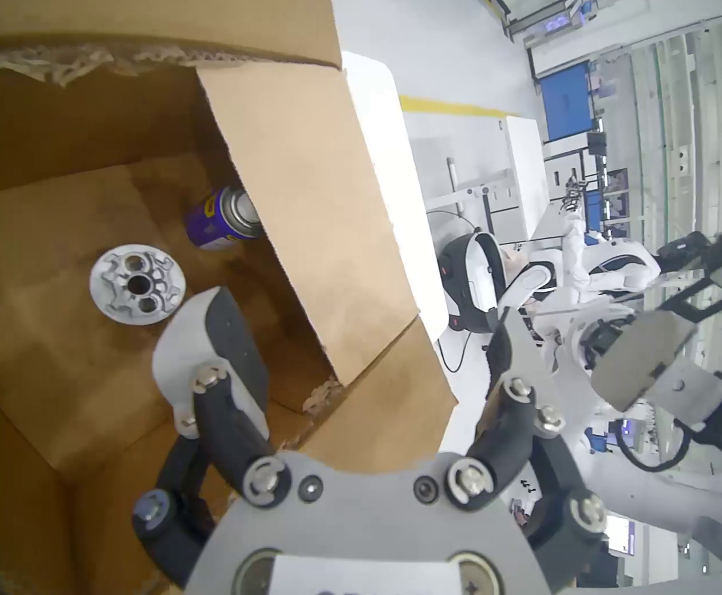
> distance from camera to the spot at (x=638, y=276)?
About 1.25m
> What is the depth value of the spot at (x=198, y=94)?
About 0.17m
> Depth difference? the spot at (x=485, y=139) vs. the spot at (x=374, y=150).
About 2.30m
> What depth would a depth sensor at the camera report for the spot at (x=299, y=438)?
About 0.18m
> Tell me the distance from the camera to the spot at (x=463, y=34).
About 2.53m
